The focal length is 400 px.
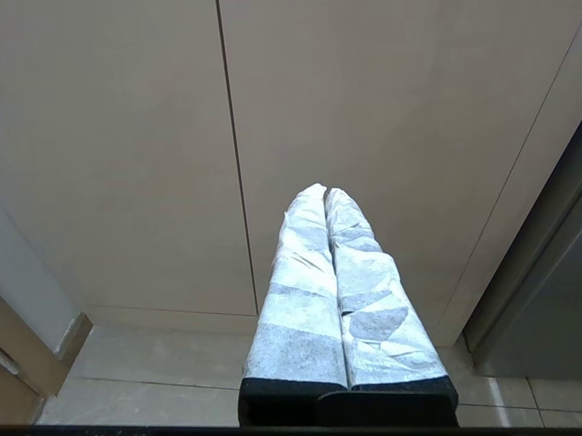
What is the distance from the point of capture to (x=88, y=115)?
0.609 m

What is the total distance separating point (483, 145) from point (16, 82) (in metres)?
0.700

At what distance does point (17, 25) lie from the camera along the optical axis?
51.6 cm

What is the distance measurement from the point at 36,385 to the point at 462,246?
0.980 m

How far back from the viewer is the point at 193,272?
0.895m

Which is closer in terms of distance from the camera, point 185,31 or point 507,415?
point 185,31

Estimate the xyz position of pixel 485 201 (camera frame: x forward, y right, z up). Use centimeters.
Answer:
(69.7, 33.8, 2.9)

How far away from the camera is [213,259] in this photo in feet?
2.812

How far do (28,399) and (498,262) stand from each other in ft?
3.483

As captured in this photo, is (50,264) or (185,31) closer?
(185,31)

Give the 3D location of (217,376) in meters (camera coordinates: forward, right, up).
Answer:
(1.004, -0.187, -0.400)

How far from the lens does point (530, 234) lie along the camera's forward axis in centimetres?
74.1

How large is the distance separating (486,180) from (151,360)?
2.945 feet

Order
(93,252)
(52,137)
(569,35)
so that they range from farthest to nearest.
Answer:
1. (93,252)
2. (52,137)
3. (569,35)

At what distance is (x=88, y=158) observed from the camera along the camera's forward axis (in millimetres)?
671

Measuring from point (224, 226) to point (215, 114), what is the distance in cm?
24.9

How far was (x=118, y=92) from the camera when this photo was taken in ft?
1.908

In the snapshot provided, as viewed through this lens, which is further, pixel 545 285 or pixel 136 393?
pixel 136 393

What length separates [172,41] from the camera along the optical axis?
523mm

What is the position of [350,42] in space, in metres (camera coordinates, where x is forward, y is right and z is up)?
(0.513, 0.076, 0.227)

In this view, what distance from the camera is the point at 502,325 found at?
850mm

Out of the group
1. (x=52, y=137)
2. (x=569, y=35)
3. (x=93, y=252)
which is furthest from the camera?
(x=93, y=252)

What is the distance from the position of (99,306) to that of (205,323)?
275 mm
